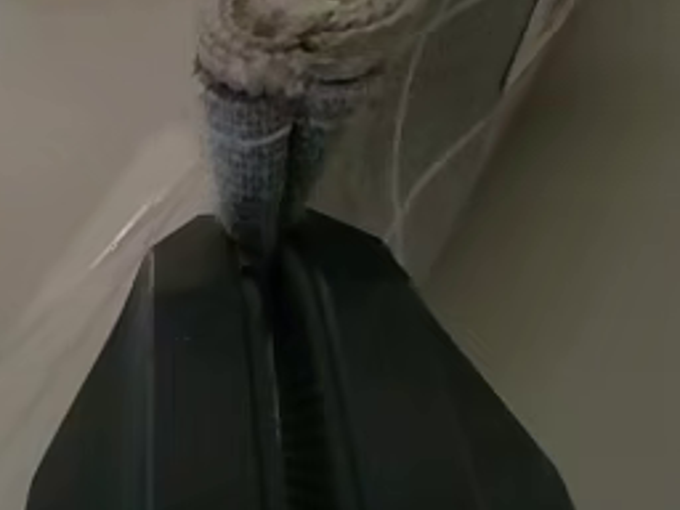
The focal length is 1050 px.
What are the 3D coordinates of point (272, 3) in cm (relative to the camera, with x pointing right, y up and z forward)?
(-0.6, 2.1, 8.6)

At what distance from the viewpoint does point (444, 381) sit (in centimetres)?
7.5

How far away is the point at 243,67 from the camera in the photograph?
8.2cm

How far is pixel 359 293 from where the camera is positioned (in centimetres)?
8.0

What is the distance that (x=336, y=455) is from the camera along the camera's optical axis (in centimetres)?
6.9

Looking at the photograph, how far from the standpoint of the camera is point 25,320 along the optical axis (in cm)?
28.0

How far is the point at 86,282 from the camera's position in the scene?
0.276 m

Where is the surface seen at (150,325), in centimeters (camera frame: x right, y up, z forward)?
(-1.4, -0.5, 7.7)

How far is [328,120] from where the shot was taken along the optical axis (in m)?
0.086

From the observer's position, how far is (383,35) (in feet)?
0.282

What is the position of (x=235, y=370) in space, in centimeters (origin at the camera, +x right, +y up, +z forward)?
(-0.7, -0.8, 7.3)

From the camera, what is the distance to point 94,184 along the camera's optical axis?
31.0cm
